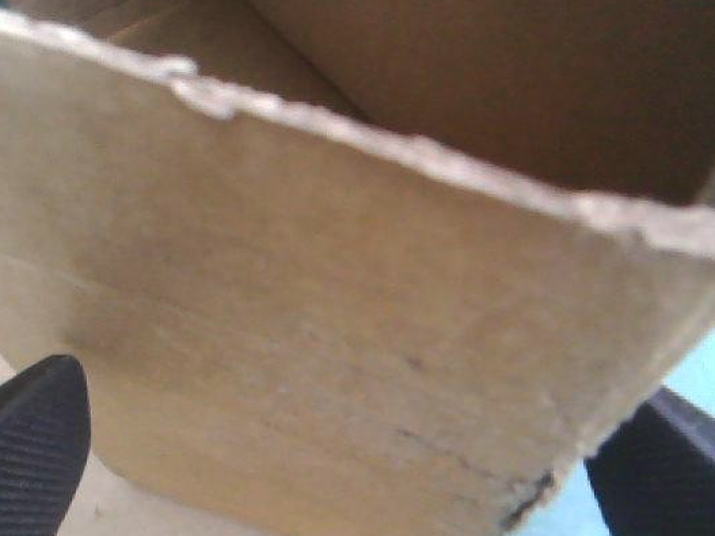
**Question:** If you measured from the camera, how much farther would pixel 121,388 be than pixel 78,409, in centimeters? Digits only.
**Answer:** 2.1

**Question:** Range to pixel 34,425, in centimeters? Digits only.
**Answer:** 10.1

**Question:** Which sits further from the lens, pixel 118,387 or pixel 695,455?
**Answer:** pixel 118,387

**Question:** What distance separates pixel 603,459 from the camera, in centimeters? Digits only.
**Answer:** 11.9

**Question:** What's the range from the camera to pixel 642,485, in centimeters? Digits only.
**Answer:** 10.7

